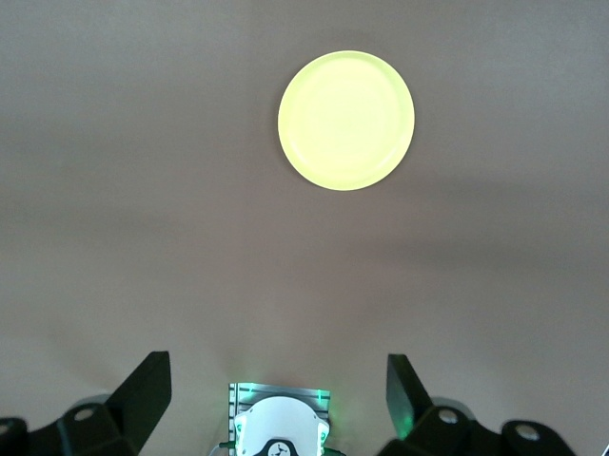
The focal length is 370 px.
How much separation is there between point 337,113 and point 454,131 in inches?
6.56

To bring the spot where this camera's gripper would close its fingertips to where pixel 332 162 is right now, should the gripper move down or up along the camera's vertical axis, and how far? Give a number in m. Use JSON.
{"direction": "up", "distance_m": 0.156}

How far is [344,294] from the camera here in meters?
0.62

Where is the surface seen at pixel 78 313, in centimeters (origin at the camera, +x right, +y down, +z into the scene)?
(-40.7, 14.9, 65.1)

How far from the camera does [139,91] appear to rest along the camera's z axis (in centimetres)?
50.7

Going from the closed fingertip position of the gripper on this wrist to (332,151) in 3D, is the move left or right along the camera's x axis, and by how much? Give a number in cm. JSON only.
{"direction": "right", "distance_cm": 4.8}

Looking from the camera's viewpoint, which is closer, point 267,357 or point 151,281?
point 151,281

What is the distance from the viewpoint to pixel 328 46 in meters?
0.48

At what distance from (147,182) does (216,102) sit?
0.540 feet

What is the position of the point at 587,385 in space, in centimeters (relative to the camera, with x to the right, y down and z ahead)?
(52.1, 29.0, 67.8)

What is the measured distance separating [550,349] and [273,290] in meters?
0.50

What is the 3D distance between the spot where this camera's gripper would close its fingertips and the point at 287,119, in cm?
40.6

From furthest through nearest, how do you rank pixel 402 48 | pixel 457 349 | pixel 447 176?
pixel 457 349
pixel 447 176
pixel 402 48

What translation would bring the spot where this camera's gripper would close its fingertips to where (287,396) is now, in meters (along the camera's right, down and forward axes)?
(-0.026, 0.263, 0.544)

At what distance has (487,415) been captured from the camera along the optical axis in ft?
2.35

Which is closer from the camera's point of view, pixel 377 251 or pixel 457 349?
pixel 377 251

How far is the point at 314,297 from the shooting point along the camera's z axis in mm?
625

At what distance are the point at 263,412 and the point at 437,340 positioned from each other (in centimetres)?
34.4

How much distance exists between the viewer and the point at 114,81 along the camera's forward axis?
1.648ft

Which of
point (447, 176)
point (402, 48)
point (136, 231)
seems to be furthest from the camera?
point (136, 231)

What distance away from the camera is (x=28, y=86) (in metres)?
0.51

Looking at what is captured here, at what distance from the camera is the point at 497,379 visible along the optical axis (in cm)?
68.0

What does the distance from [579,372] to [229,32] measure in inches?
32.14

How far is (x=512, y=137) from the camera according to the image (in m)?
0.52

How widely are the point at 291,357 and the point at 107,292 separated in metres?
0.34

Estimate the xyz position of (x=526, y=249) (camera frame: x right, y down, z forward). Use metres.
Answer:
(0.348, 0.032, 0.579)
